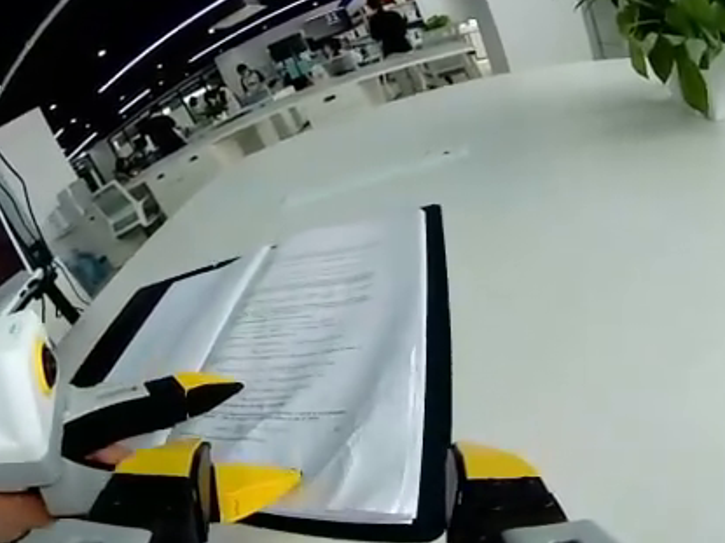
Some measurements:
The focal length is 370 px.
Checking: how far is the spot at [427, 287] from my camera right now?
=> 0.28 meters.
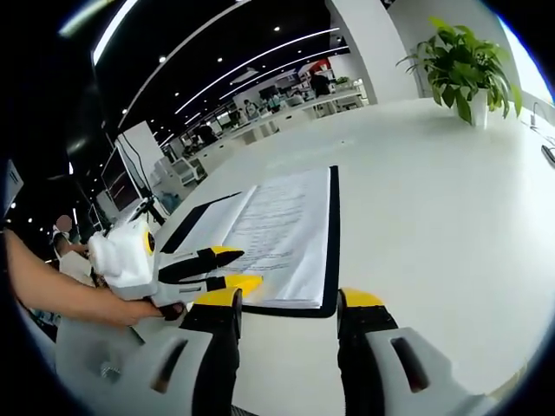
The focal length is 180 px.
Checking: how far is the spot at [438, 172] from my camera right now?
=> 0.23 meters.
